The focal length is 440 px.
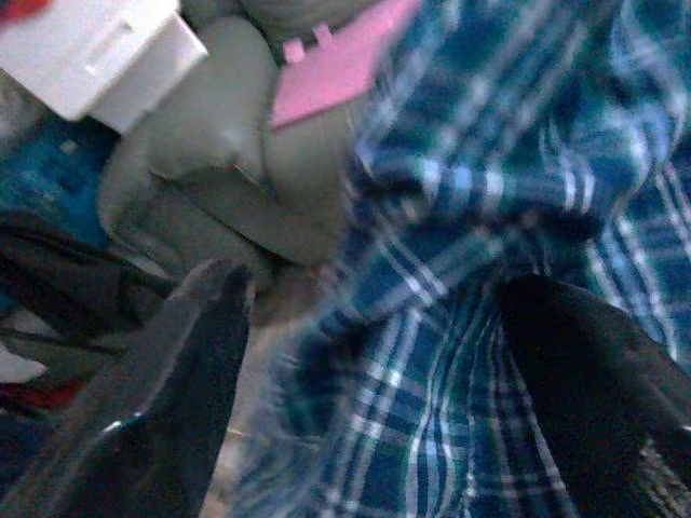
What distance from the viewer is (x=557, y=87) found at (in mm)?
88

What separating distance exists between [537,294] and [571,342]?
0.01 metres

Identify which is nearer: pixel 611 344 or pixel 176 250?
pixel 611 344

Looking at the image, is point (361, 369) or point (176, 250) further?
point (176, 250)

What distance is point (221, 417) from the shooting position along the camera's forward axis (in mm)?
84

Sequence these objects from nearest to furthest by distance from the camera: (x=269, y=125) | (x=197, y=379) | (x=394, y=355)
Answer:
(x=197, y=379) < (x=394, y=355) < (x=269, y=125)

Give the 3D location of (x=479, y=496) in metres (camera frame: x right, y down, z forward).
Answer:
(0.029, 0.053, 0.098)

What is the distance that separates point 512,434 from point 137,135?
1050 mm

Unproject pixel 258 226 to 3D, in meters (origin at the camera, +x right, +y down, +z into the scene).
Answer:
(-0.207, -0.075, 1.006)

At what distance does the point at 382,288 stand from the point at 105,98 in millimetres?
1079

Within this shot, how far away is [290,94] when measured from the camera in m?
0.95

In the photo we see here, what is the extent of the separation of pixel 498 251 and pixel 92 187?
110.5 cm

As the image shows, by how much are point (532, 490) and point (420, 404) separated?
0.106 feet

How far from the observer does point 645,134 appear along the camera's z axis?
0.09 meters

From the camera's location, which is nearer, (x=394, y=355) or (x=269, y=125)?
(x=394, y=355)

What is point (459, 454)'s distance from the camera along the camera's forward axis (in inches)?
3.66

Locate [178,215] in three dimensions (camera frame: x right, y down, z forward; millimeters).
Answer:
(-375, -96, 965)

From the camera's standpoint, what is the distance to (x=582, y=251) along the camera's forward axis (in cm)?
10.0

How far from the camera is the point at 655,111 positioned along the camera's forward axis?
0.09 metres

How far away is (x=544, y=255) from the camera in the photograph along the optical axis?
9.4 centimetres

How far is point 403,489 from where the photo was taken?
8.3cm

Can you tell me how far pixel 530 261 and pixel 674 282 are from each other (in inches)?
1.52

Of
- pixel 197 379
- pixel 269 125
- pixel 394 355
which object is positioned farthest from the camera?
pixel 269 125
